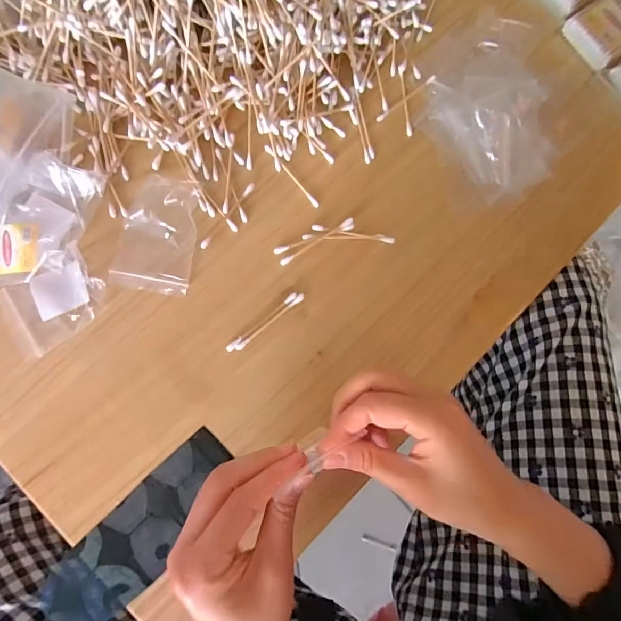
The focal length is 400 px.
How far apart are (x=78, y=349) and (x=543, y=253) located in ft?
1.350

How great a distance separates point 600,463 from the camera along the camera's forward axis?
320mm

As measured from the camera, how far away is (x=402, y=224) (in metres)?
0.353

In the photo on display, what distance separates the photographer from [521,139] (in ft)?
1.198

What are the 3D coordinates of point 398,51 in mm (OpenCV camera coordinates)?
(84, -246, 382)

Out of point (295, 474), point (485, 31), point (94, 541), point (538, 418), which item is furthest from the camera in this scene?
point (485, 31)

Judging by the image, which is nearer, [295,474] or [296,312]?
[295,474]

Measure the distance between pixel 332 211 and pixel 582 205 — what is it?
238mm

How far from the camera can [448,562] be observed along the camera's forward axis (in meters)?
0.355

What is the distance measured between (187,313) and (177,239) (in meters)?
0.063

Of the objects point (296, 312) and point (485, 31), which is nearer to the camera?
point (296, 312)

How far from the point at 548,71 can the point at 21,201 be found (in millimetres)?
488

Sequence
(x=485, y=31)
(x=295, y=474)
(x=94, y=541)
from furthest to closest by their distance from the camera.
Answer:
(x=485, y=31) > (x=94, y=541) > (x=295, y=474)

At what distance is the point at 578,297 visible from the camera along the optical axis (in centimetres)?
35.5

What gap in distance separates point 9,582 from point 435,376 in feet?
1.215

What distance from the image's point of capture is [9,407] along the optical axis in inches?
12.46

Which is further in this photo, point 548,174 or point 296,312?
point 548,174

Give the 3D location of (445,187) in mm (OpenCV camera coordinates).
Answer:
(120, -110, 358)

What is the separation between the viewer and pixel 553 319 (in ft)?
1.158

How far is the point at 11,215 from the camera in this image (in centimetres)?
32.7

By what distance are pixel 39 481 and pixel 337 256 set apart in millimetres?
296

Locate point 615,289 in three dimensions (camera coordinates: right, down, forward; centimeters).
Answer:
(68.7, -4.7, 90.6)

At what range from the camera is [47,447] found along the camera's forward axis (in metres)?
0.315
